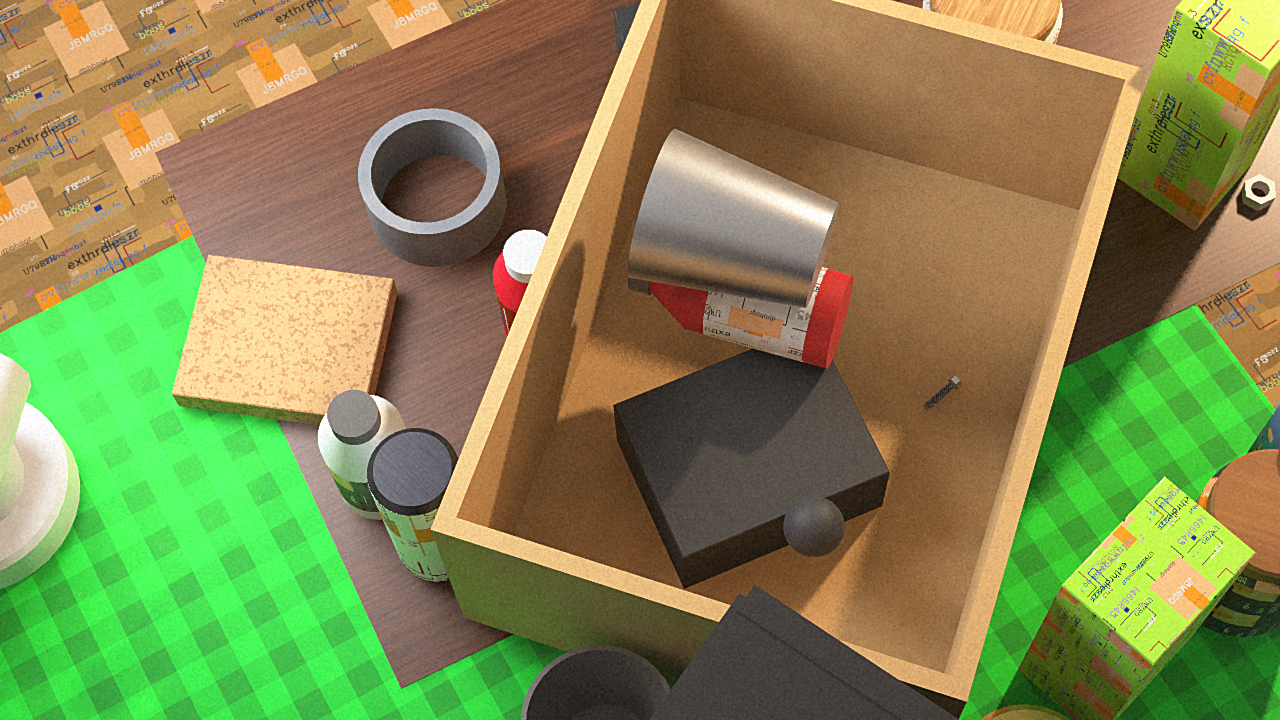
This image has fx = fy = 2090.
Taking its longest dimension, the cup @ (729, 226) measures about 0.1 m.
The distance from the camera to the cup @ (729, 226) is 1.2 m.
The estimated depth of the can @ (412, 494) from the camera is 1.2 m.
